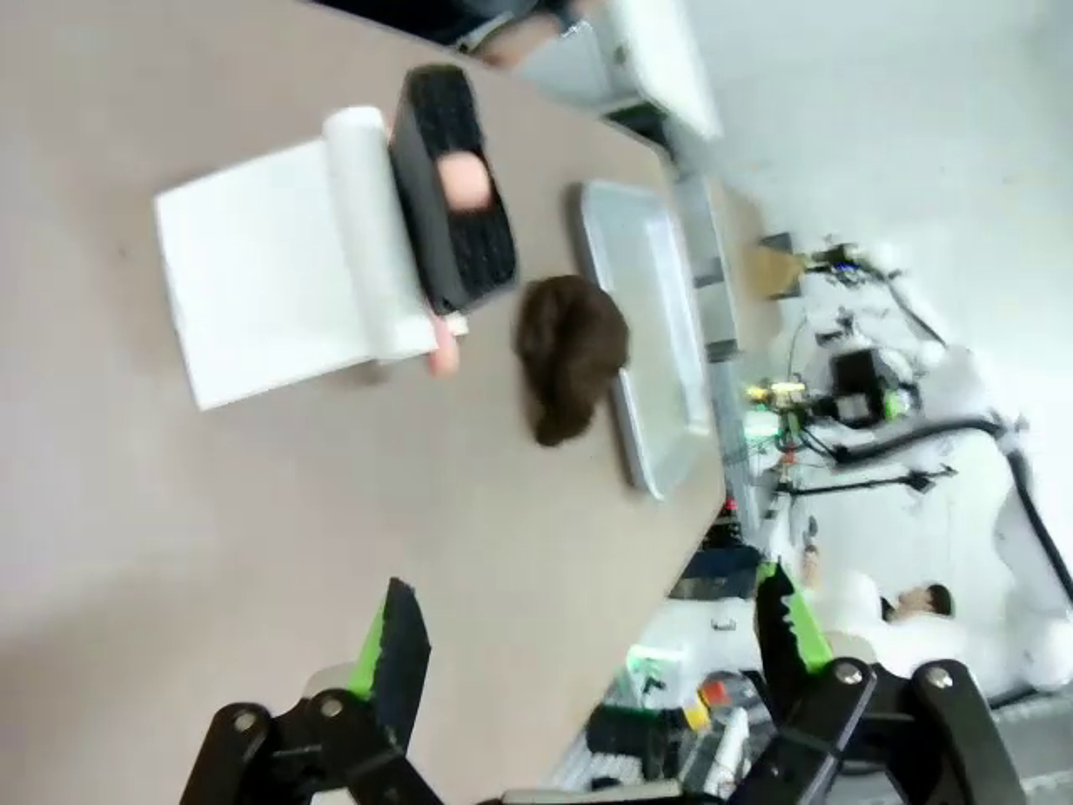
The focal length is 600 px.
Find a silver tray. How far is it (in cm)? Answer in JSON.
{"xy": [639, 264], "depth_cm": 75.2}
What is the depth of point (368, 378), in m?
0.335
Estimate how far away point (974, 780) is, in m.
0.065
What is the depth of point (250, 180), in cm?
22.6
